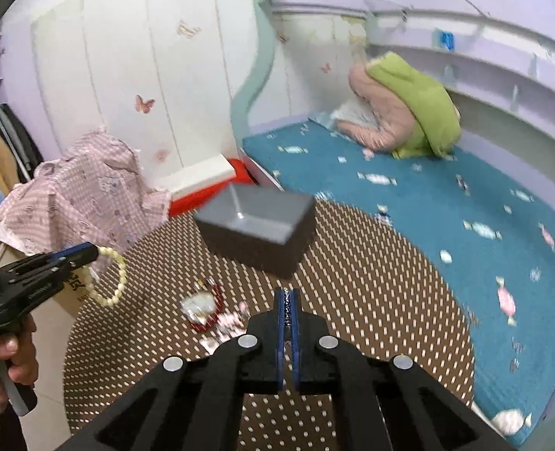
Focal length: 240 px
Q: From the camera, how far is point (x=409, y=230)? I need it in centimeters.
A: 70.6 centimeters.
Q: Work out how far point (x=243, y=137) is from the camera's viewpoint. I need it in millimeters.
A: 1496 millimeters.
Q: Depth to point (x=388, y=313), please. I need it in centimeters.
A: 23.5 centimeters.
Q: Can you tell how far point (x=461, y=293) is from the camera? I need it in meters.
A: 0.489 meters.
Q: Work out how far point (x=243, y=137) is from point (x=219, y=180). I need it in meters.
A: 0.408 meters.
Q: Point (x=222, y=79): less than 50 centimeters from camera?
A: No.
